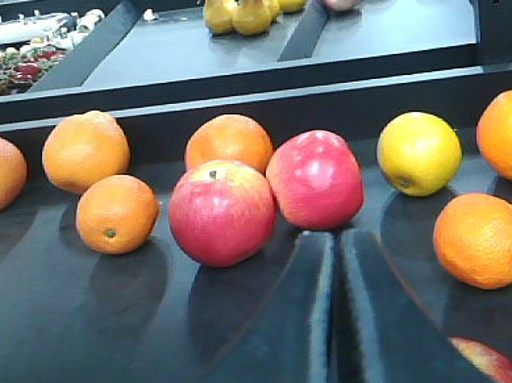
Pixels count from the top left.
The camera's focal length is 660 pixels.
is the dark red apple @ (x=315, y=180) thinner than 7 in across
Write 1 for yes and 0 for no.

1

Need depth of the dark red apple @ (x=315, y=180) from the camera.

58.7 cm

